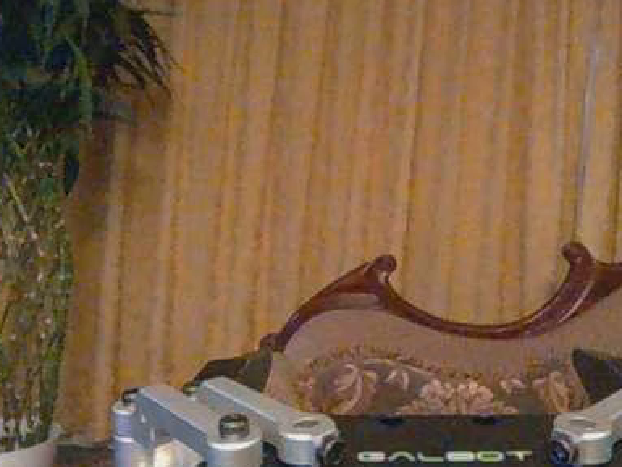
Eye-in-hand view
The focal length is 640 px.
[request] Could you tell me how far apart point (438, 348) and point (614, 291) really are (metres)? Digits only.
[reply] 0.55
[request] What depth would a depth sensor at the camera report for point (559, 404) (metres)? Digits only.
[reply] 1.56
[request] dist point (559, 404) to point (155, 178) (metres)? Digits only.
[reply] 1.64
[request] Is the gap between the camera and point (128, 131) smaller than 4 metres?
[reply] Yes.
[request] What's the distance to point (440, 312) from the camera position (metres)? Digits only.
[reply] 2.37
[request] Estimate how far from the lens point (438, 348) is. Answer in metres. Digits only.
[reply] 1.77
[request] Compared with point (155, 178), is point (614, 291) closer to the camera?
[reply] Yes.
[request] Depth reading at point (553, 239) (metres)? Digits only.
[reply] 2.28
